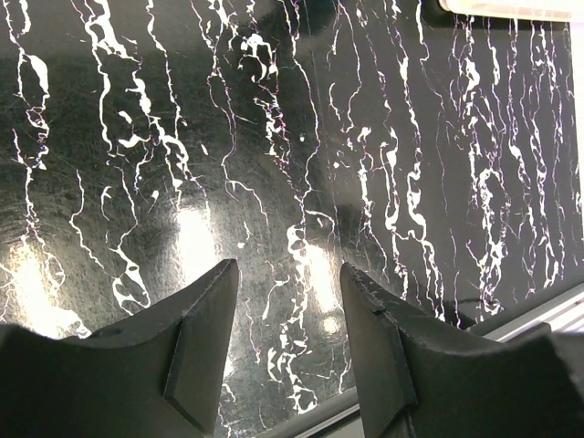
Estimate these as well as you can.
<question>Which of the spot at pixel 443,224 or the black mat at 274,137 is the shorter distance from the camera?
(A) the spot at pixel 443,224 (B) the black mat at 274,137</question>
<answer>(B) the black mat at 274,137</answer>
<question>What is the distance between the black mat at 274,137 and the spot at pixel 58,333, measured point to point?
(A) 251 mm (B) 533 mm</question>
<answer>(A) 251 mm</answer>
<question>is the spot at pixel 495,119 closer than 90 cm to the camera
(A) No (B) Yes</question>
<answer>(B) Yes</answer>
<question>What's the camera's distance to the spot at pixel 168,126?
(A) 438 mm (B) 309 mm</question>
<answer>(B) 309 mm</answer>
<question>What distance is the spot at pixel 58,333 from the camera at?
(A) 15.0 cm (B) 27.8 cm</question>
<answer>(B) 27.8 cm</answer>
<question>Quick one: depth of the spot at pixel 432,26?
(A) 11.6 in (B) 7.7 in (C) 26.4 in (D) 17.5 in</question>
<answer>(D) 17.5 in</answer>
